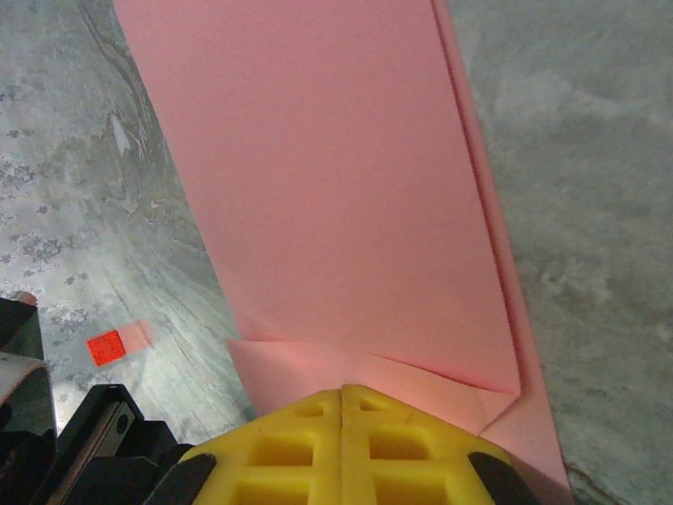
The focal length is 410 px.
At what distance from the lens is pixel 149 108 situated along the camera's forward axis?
0.461ft

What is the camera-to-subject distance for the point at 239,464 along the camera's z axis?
0.204 ft

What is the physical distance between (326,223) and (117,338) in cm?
44.5

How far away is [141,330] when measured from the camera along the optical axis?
0.313 m

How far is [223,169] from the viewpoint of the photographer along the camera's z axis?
0.350 ft

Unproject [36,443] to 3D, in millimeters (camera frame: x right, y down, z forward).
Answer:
(-72, 45, 96)

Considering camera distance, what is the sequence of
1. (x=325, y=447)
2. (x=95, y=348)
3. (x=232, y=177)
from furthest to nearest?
(x=95, y=348) → (x=232, y=177) → (x=325, y=447)

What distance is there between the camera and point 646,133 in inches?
1.50

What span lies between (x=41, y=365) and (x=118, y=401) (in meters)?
0.067

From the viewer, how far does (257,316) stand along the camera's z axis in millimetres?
122

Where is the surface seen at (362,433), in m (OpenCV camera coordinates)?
(0.004, 0.031, 0.070)

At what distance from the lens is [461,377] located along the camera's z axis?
2.57 inches

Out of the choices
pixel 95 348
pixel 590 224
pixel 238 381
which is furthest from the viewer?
pixel 95 348

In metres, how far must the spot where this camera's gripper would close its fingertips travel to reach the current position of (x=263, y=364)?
0.042

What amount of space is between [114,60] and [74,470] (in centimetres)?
14.2

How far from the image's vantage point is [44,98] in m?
0.326

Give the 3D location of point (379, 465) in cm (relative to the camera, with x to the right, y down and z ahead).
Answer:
(0.6, 3.1, 6.0)

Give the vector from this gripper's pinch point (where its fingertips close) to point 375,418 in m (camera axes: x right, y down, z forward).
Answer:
(0.006, -0.005, -0.018)

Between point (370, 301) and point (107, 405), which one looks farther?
point (107, 405)

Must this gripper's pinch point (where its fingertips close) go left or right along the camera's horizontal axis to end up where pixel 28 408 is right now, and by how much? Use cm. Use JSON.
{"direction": "left", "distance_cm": 6.6}

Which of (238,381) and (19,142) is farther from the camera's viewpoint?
(19,142)

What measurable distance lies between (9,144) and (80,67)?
53.1 centimetres

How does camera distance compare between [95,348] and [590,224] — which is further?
[95,348]

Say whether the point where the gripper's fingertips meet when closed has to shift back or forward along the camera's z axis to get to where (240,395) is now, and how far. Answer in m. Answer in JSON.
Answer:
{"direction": "forward", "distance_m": 0.071}

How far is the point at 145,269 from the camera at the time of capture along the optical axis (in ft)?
0.748

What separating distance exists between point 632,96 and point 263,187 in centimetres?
7.2
